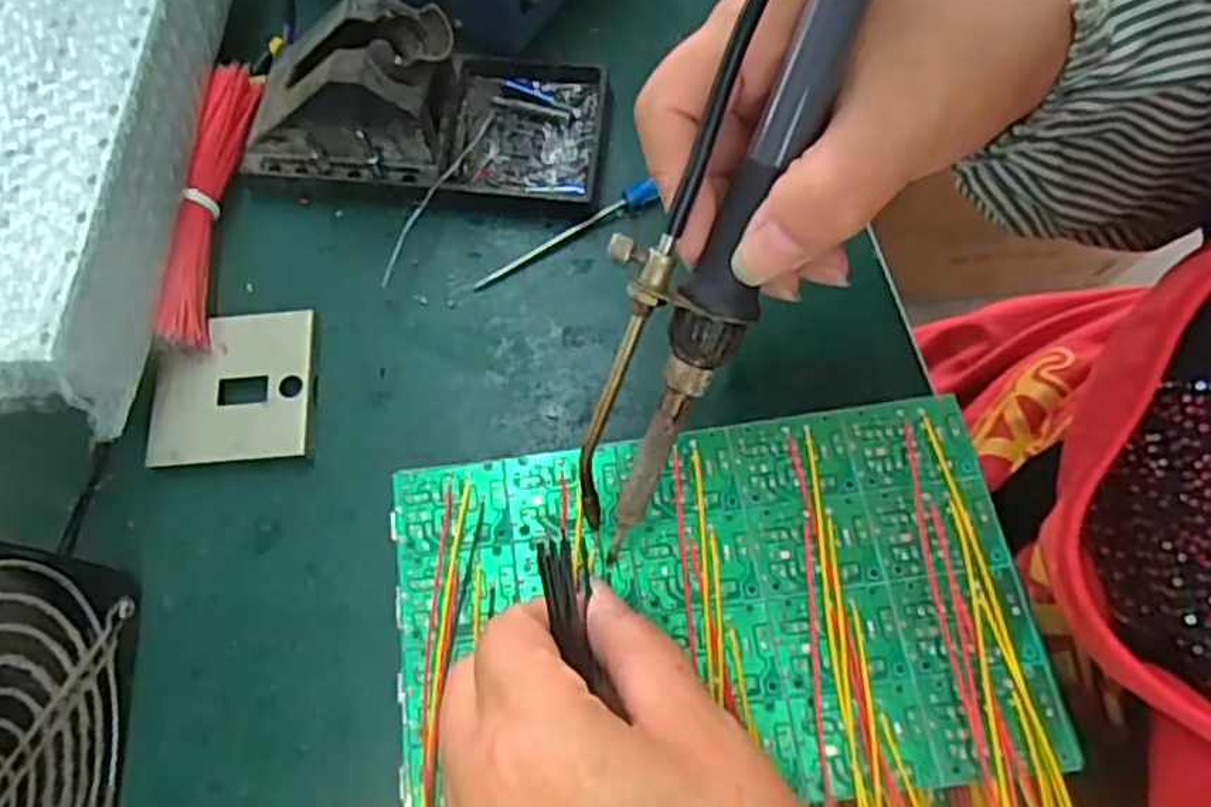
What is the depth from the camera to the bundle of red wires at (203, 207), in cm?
36.7
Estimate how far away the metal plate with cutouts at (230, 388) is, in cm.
35.2
